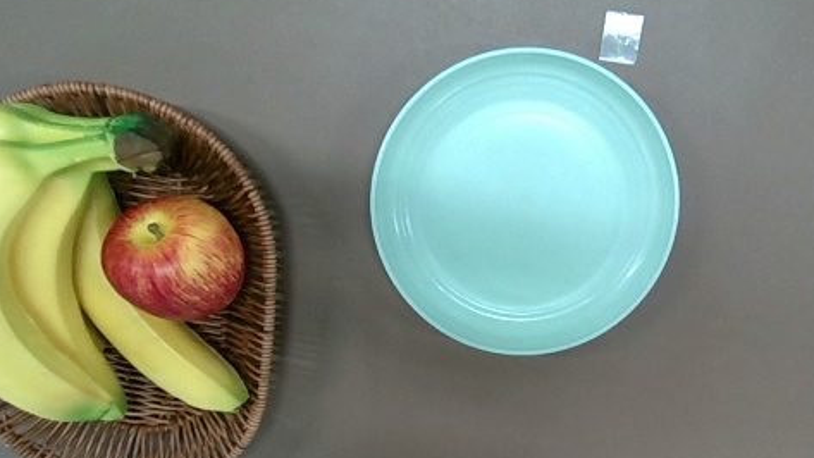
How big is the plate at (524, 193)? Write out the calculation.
True size: about 19.8 cm
Opposite edges: (370, 201), (678, 201)
Apparent size = 678 - 370 = 308 px
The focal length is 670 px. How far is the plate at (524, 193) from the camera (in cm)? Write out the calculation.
Distance from the camera = focal length * true size / apparent size = 670 * 19.8 / 308 = 43.1 cm
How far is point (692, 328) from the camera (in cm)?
48.4
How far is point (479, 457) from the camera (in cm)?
51.2
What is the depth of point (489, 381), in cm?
49.2
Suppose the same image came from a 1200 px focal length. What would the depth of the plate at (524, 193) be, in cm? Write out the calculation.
Distance from the camera = focal length * true size / apparent size = 1200 * 19.8 / 308 = 77.1 cm
